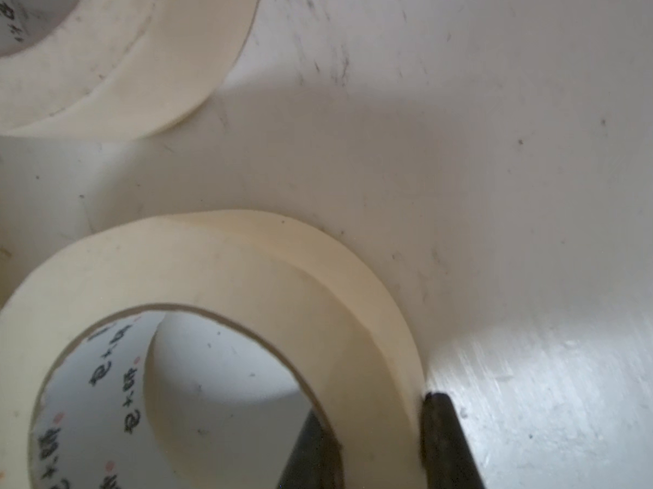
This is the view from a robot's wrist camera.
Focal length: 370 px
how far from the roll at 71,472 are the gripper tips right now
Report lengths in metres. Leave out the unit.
0.085
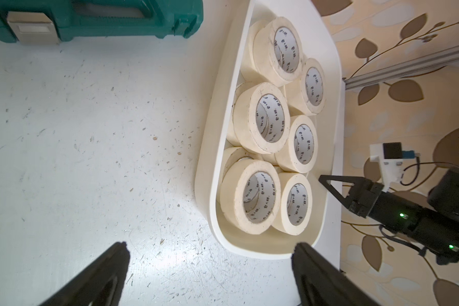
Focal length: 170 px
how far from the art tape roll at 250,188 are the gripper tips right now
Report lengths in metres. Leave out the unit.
0.210
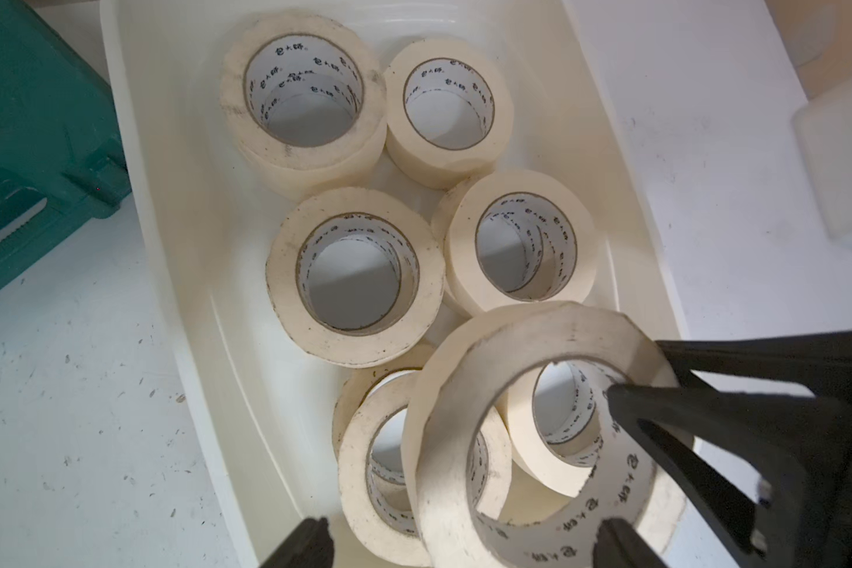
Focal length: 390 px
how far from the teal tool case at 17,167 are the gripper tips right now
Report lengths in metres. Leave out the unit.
0.356
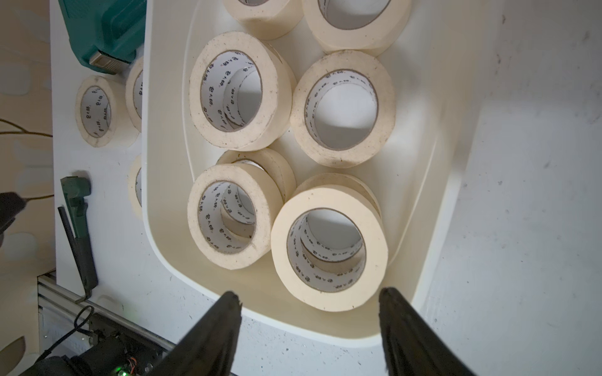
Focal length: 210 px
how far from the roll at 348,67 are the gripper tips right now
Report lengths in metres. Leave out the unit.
0.217
